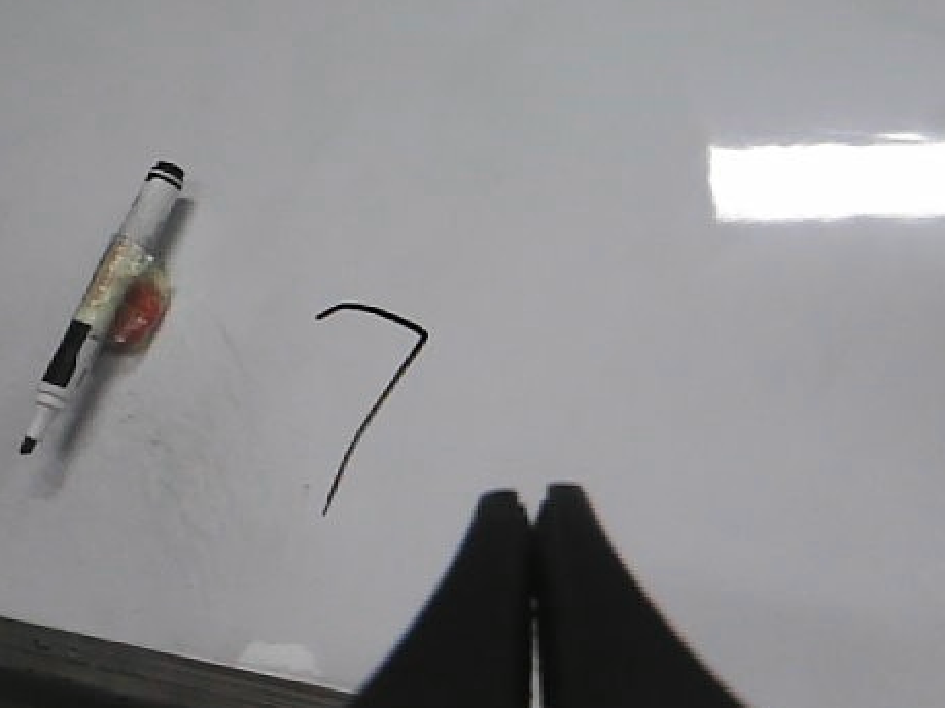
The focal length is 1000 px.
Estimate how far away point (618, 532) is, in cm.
34.9
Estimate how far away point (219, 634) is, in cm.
38.3
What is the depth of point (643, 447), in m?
0.357
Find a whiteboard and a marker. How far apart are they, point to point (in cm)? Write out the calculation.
Whiteboard: pixel (443, 58), depth ≈ 45.5 cm
Marker: pixel (126, 258), depth ≈ 43.8 cm
Offset across the image ≈ 16.3 cm
Depth offset = 45.5 − 43.8 = 1.7 cm
Distance = √(offset across the image² + depth offset²) = √(16.3² + 1.7²) = 16.4 cm
